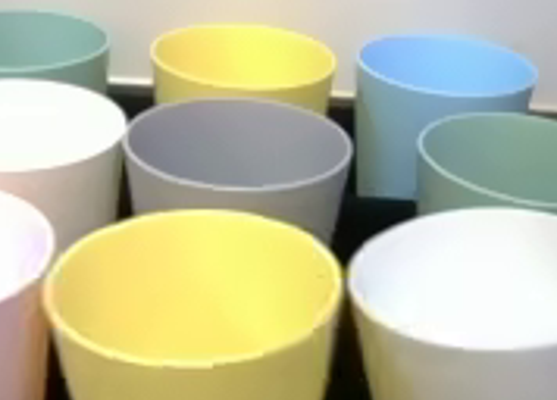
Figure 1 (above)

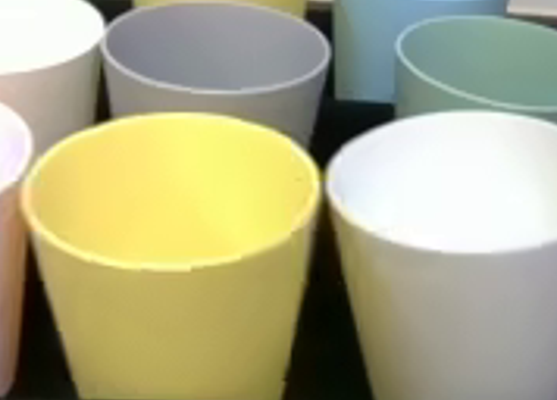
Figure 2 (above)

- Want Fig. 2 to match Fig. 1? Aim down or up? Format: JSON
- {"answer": "up"}
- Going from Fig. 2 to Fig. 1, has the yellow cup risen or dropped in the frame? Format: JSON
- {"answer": "dropped"}
